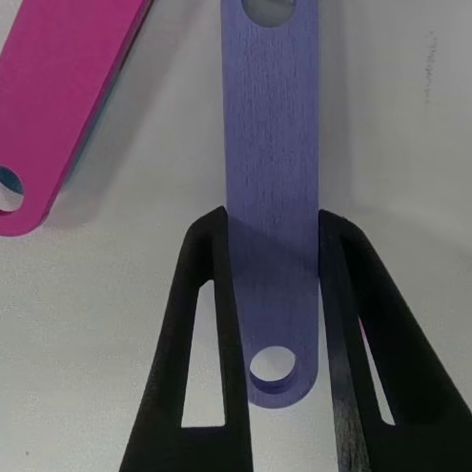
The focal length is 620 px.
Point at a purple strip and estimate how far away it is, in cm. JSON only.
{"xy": [270, 109], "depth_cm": 10.9}
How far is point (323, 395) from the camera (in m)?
0.14
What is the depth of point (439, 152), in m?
0.13
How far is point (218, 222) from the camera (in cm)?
11.6
